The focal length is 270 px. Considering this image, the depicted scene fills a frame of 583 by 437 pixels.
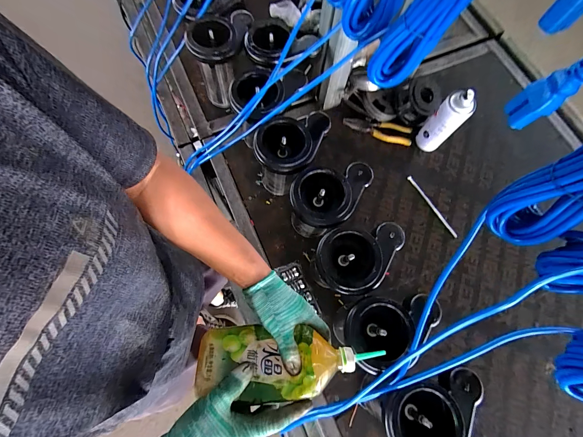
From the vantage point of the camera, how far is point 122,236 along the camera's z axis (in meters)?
0.282

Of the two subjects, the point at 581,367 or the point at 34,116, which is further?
the point at 581,367

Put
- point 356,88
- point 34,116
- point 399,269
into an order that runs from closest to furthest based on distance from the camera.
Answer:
point 34,116 → point 399,269 → point 356,88

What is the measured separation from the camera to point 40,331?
21.7 cm

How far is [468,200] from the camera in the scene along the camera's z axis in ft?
2.323

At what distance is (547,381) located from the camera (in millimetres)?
586

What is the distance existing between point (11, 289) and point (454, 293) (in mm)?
752

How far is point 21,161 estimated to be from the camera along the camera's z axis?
7.95 inches

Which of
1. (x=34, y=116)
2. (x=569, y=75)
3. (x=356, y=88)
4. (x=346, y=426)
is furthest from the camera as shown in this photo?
(x=356, y=88)

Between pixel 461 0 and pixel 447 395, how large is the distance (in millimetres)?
514

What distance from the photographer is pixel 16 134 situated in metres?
0.202

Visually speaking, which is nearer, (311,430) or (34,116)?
(34,116)

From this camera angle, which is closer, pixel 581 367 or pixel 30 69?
pixel 30 69

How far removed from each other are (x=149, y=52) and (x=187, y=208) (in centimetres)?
68.4

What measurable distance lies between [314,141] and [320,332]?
34.9cm

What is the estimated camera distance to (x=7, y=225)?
0.617 ft

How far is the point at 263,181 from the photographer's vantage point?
69.4 centimetres

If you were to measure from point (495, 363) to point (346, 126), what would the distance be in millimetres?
665

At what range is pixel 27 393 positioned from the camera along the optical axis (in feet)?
0.710

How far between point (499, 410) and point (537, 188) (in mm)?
560

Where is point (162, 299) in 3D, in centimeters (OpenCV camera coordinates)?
(-17.5, 10.9, 36.7)

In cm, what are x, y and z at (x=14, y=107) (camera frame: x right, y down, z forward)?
(-20.2, -8.1, 19.7)

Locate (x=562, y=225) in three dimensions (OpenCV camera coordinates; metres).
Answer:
(0.264, 0.007, 0.264)
